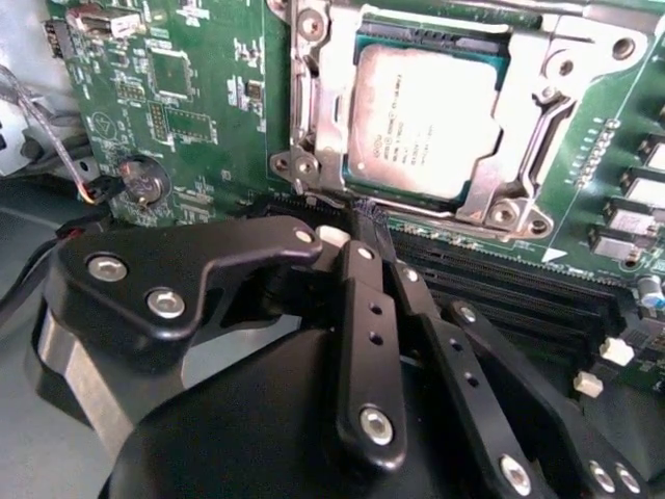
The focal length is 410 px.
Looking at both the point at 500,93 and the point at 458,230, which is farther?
the point at 458,230

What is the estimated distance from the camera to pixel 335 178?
0.146m

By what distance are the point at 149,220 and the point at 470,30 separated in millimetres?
167

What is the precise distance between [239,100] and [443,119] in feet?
0.240

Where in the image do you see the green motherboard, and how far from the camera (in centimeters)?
(198, 114), 15.7 centimeters

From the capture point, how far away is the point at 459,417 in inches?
2.87

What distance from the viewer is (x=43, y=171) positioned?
224mm

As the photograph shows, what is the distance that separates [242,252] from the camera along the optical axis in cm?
9.4

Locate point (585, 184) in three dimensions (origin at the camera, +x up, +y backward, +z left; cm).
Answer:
(1.9, -12.5, -7.8)

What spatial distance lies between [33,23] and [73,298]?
17.4cm

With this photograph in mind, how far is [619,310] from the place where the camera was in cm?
13.5

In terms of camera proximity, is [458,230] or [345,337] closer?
[345,337]

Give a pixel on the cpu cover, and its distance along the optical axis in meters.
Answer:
(330,104), 0.130 meters

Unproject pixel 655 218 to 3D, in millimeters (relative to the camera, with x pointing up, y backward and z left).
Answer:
(9, -124, -98)

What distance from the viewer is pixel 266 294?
0.353ft

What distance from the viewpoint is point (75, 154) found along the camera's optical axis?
0.208 m

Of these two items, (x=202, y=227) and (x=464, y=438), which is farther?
(x=202, y=227)

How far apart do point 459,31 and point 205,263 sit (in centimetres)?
9.0

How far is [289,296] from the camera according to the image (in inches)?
4.32
